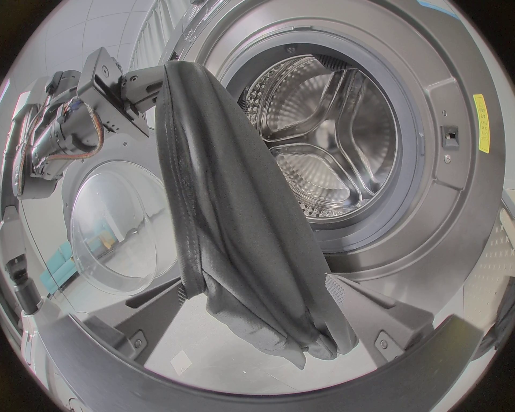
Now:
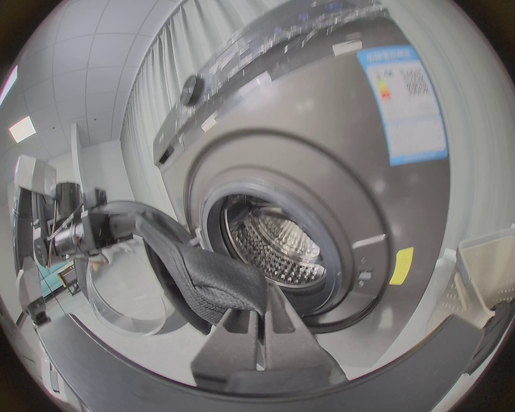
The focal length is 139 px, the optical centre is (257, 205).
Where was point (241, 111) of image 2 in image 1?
out of view
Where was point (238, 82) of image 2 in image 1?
out of view
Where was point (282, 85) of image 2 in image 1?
out of view
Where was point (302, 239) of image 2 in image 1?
[329, 178]
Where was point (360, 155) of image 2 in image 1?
out of view
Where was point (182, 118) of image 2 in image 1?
[191, 16]
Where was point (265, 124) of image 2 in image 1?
out of view
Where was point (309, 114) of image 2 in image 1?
out of view
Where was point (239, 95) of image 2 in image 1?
out of view
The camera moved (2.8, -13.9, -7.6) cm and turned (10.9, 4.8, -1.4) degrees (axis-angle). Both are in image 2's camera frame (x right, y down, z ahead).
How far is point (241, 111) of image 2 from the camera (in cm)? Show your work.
In image 1: out of view, so can't triangulate
Depth ≈ 16.0 cm
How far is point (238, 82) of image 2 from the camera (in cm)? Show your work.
In image 1: out of view, so can't triangulate
Depth ≈ 14.3 cm
